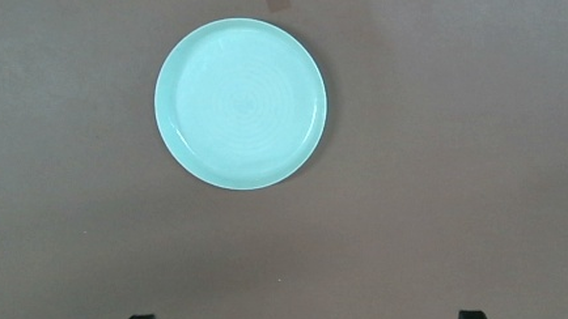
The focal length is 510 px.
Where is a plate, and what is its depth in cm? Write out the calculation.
Pixel: (241, 98)
Edge pixels: (155, 103), (326, 103)
Apparent span = 326 - 155 = 171 px
Real span ~ 18.7 cm
Depth = focal length * real span / apparent span = 510 * 18.7 / 171 = 55.8 cm
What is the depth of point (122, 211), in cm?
57.2
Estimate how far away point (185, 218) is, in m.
0.573
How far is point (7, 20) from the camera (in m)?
0.548
